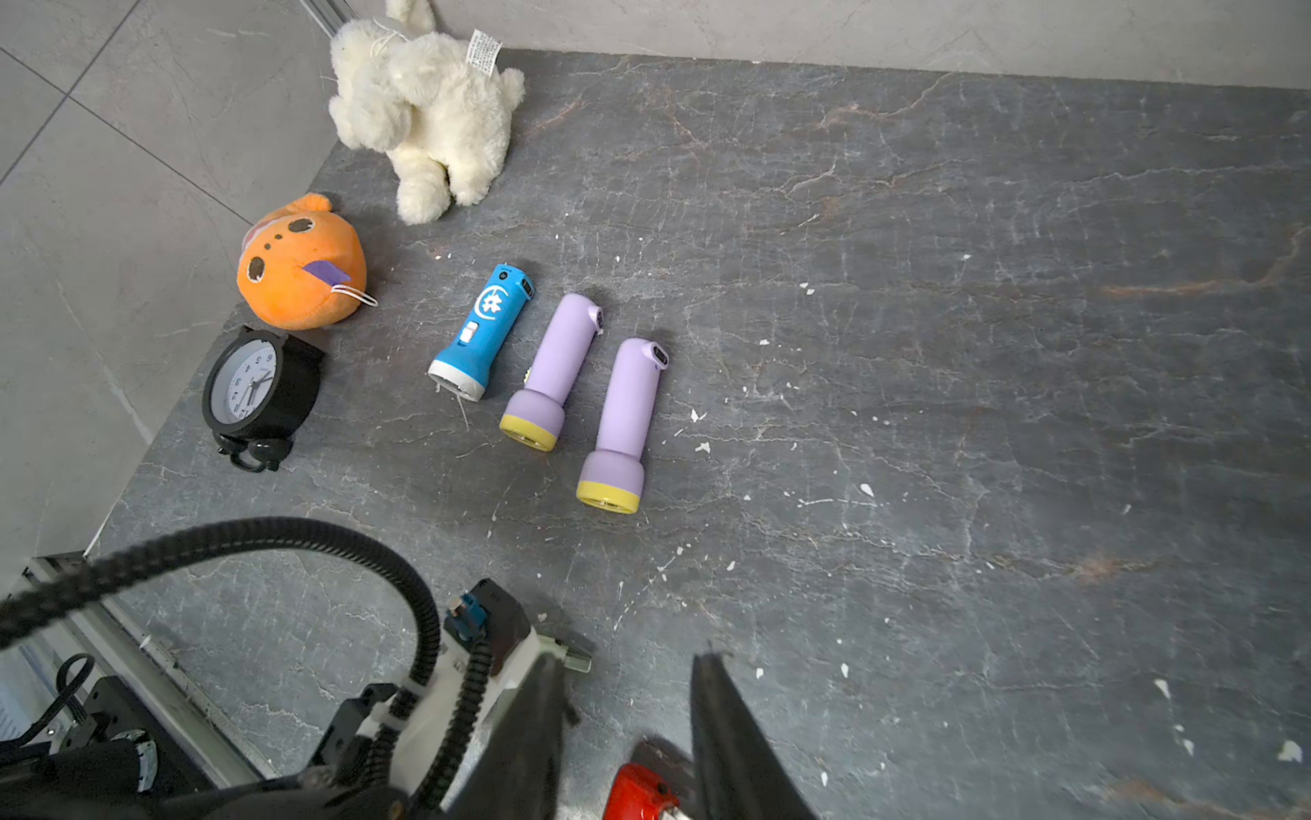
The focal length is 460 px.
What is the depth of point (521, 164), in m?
0.486
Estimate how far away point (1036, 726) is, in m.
0.245
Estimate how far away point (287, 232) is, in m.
0.422
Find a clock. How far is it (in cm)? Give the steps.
Position in the image: (261, 385)
Endpoints: (228, 455), (287, 336)
Apparent size = √((287 - 228)² + (455 - 336)²) = 133 px
Real size ≈ 13.6 cm
Distance = focal length · real size / apparent size = 460 · 13.6 / 133 = 47.0 cm
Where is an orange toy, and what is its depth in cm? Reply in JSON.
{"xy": [302, 254], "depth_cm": 41.6}
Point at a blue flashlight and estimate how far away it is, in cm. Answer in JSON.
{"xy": [461, 365], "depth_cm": 37.7}
